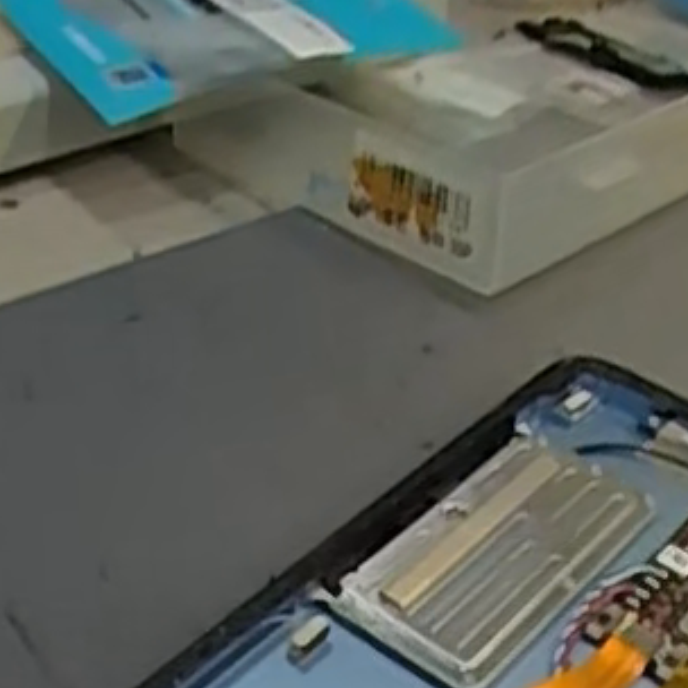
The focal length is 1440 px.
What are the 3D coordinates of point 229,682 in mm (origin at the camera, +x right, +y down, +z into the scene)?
(-17, 50, 215)

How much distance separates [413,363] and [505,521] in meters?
0.06

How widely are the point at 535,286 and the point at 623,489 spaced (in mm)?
73

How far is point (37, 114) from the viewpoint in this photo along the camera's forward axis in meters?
0.34

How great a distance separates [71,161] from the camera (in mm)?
353

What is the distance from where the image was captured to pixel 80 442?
262 millimetres

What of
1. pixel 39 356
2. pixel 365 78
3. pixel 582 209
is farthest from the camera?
pixel 365 78

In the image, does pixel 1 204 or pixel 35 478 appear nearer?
pixel 35 478

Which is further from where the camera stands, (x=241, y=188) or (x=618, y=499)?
(x=241, y=188)

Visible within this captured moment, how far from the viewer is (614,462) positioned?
26.4 cm

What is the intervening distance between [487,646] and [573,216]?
12.6 cm

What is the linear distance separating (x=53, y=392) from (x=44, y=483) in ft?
0.08

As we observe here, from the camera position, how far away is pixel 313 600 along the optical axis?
22.8cm

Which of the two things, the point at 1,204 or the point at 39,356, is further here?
the point at 1,204

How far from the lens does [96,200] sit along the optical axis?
0.35 metres

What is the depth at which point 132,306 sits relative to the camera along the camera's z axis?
0.958 ft

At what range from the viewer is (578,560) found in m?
0.24

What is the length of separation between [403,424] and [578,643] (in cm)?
8.1

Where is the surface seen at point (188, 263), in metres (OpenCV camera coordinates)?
(-0.034, -0.018, 0.319)

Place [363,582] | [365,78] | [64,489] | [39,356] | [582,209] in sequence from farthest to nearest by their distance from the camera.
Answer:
[365,78] > [582,209] > [39,356] > [64,489] > [363,582]

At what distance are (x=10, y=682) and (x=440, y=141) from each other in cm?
20.7

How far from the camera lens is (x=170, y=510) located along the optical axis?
10.19 inches

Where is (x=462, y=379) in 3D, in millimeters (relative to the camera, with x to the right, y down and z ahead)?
(25, 7, 303)
